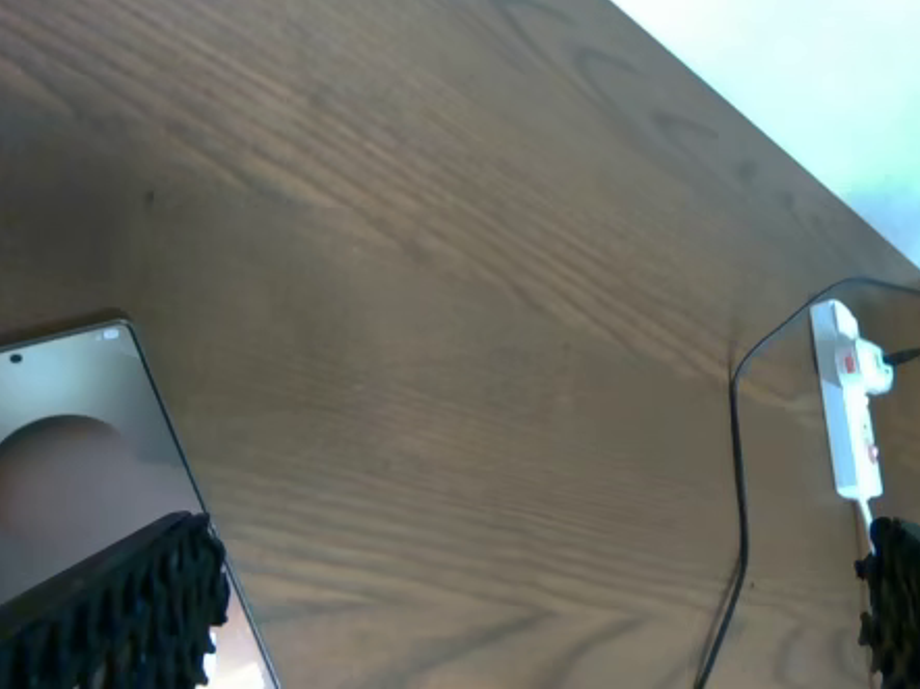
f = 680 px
Projected onto the approach axis, the distance from the fingertips to the phone at [36, 461] comes to 5 inches.
The horizontal offset in the image from the tool tip to the phone at [36, 461] is 7 inches to the left.
